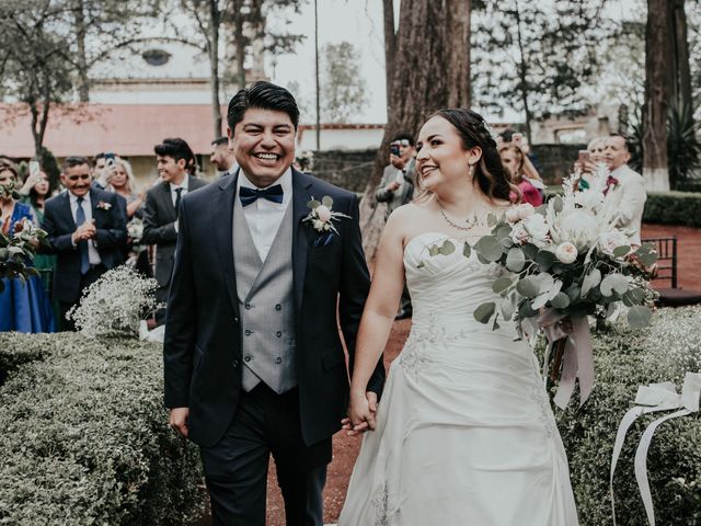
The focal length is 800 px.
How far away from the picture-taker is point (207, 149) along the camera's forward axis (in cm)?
3684

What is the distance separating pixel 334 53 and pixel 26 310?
65210 millimetres

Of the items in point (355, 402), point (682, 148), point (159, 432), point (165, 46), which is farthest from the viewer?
point (165, 46)

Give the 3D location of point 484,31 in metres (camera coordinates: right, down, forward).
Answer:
(5.37, -9.27, 31.94)

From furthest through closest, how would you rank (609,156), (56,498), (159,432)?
(609,156), (159,432), (56,498)

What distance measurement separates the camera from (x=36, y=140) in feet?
74.9

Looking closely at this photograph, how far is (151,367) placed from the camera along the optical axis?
15.1 feet

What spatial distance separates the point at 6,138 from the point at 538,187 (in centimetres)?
3493

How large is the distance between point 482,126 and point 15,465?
229cm

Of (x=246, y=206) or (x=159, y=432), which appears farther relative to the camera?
(x=159, y=432)

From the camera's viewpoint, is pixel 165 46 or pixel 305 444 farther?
pixel 165 46

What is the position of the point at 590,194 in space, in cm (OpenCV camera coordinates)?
(91, -26, 303)

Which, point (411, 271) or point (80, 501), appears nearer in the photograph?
point (80, 501)

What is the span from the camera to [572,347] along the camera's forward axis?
10.8 ft

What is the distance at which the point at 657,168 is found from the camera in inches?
811

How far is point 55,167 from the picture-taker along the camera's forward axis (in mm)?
24938

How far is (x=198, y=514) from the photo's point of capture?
4.66m

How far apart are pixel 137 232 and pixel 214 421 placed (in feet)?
16.9

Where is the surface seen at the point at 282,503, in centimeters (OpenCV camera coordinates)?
(-42, 147, 487)

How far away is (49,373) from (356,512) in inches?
77.4

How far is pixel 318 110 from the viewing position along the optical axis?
2945cm

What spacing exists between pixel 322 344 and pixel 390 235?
62 cm

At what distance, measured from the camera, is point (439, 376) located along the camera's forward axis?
318cm
